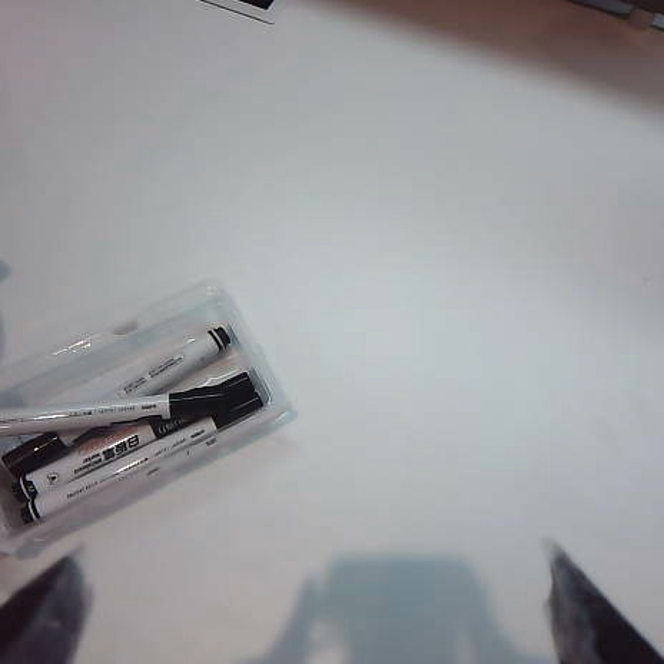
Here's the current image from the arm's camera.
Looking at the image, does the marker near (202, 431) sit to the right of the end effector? no
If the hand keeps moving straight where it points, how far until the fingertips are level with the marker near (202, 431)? around 233 millimetres
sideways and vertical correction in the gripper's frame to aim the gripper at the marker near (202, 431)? left by 99 millimetres, down by 179 millimetres
